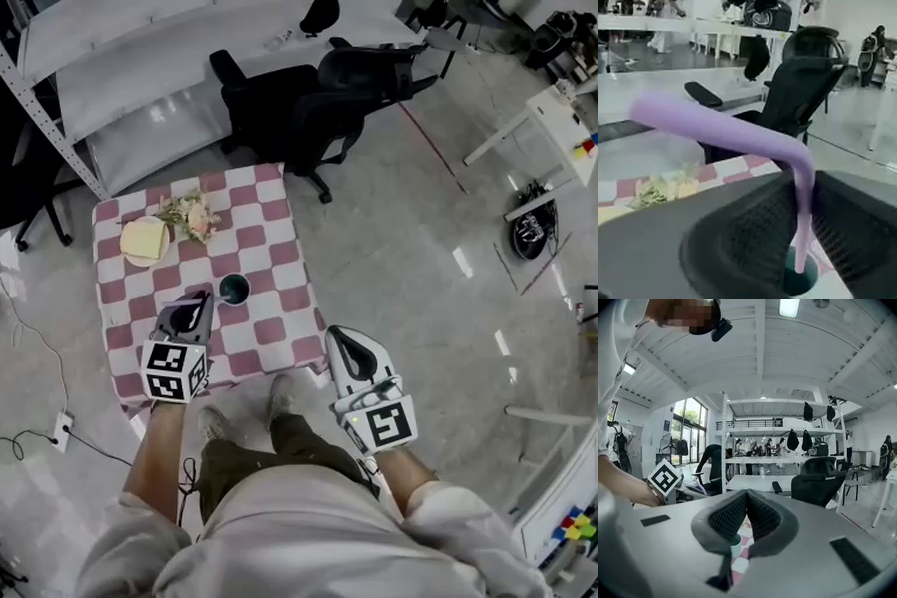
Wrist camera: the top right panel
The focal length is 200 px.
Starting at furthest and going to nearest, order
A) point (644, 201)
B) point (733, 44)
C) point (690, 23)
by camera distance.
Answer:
point (733, 44)
point (690, 23)
point (644, 201)

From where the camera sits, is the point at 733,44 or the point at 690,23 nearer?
the point at 690,23

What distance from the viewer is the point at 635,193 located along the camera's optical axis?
506mm

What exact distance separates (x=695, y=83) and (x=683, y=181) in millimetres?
633

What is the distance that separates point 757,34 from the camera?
3.528ft

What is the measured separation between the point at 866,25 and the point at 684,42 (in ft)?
14.048

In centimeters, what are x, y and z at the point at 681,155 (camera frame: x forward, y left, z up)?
(140.8, 42.8, -5.1)

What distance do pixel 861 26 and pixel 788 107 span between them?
427.1 centimetres

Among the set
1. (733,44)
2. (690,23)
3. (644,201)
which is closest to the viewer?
(644,201)

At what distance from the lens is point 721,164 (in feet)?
2.061

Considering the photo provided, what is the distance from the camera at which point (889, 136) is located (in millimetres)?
2051

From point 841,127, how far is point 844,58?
1722mm

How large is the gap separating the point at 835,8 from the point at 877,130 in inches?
139.89

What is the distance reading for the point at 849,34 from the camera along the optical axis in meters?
3.649

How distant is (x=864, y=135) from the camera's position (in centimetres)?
208.3

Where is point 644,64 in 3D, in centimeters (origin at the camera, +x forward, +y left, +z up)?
(285.2, 161.2, 116.5)

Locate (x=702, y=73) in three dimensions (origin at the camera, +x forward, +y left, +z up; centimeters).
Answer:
(143.2, 34.6, 53.1)

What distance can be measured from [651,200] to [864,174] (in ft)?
5.217

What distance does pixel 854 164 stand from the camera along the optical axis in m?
1.661

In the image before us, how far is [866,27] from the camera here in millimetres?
3383

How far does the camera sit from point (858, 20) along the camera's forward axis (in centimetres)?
339.3
